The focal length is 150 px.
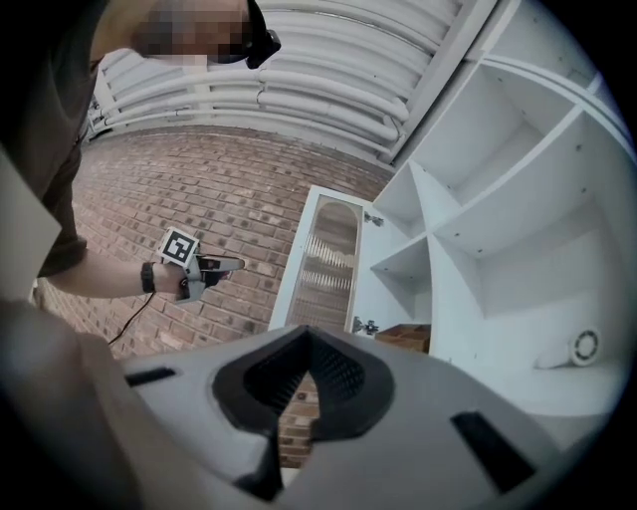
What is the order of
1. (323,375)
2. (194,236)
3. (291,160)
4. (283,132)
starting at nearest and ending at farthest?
(323,375) < (194,236) < (291,160) < (283,132)

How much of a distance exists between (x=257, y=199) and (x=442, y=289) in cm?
79.8

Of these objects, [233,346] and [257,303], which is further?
[257,303]

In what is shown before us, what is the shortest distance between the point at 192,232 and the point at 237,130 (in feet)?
3.02

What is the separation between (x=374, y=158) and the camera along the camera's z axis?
1.10 m

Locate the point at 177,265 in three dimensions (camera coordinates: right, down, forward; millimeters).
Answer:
(-282, 25, 251)

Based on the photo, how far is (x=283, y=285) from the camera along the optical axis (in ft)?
1.56

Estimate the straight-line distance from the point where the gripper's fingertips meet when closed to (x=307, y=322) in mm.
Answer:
379

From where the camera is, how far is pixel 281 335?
0.09m

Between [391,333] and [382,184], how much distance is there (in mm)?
981

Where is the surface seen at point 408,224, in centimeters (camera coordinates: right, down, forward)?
(48.2, -14.6, 67.4)

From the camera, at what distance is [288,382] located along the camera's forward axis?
7.9 centimetres

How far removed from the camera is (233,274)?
56.9 cm

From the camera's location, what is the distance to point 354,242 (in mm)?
581

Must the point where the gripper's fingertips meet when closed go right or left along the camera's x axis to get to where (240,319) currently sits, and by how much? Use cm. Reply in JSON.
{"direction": "left", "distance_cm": 27.0}

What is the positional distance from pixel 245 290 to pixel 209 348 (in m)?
0.55

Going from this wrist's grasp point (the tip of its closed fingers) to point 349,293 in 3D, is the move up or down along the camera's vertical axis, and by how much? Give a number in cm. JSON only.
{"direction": "down", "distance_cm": 8.5}

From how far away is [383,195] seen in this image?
1.961ft

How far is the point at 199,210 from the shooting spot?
0.63 m

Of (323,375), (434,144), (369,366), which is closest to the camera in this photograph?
(369,366)

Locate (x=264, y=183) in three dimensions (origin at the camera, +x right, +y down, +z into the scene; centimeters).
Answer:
(-26.6, -38.3, 75.8)

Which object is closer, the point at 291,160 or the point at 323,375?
the point at 323,375

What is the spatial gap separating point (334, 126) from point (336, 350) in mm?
1279

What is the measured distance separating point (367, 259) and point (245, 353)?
550 millimetres

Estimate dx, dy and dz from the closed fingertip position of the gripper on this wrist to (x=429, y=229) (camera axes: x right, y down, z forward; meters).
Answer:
(0.280, -0.109, 0.192)

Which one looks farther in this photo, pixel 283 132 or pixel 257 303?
pixel 283 132

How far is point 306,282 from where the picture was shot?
1.619ft
